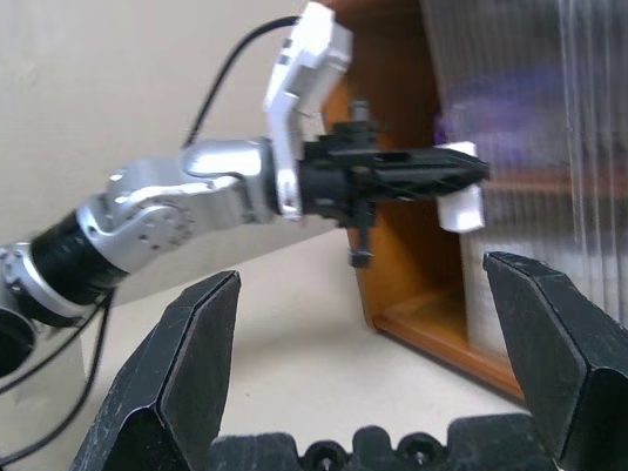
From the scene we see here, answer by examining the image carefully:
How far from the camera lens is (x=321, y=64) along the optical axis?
249mm

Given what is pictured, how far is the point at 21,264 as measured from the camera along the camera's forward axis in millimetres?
285

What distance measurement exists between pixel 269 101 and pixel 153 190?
0.282 ft

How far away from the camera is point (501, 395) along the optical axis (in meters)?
0.343

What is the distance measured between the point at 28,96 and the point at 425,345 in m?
0.725

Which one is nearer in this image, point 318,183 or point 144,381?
point 144,381

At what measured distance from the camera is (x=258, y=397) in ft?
1.260

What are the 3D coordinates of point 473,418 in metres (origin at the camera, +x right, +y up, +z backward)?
(0.022, -0.025, -0.063)

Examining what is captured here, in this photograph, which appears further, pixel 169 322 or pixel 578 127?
pixel 578 127

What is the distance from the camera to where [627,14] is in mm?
204

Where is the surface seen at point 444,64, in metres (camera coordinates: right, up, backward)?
(0.084, 0.109, -0.294)

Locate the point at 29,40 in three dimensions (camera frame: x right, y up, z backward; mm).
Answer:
(-449, 309, -715)

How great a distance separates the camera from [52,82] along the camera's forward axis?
73.9 centimetres

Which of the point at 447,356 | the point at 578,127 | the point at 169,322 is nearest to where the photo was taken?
the point at 169,322

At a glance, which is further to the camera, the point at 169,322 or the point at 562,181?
the point at 562,181

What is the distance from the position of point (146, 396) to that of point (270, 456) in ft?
0.068

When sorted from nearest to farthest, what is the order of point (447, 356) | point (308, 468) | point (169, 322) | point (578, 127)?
point (308, 468)
point (169, 322)
point (578, 127)
point (447, 356)

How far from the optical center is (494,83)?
0.880ft

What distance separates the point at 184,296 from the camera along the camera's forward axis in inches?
3.69

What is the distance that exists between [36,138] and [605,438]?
2.837 ft

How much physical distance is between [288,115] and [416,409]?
0.231 m

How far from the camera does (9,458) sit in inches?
12.22

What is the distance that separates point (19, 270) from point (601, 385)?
0.315 m
